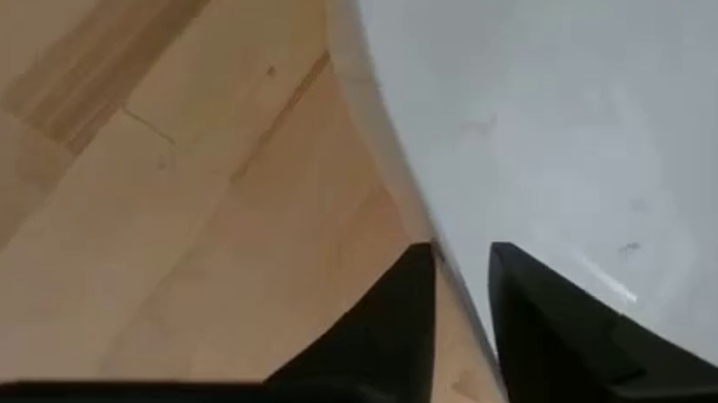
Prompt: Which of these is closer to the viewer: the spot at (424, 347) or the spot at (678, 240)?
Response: spot at (424, 347)

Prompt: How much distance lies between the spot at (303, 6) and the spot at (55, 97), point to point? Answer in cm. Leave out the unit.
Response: 9

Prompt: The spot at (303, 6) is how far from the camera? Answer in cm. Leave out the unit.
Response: 21

